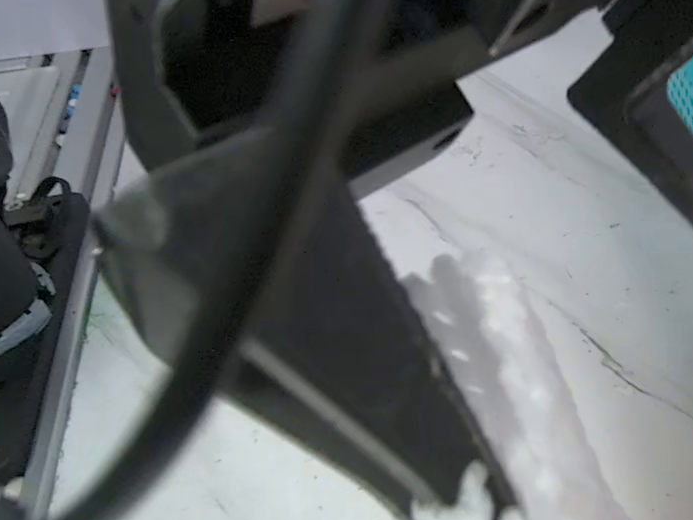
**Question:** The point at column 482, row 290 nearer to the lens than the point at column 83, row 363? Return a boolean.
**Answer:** true

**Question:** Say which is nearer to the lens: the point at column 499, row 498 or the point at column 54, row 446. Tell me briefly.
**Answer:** Going with the point at column 499, row 498.

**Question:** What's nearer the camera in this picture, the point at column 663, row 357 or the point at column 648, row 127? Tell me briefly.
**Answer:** The point at column 648, row 127 is in front.

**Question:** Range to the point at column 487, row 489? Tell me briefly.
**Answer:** Roughly 0.087 m from the viewpoint.

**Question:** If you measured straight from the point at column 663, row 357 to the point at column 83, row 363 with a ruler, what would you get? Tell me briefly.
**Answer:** Approximately 0.309 m.

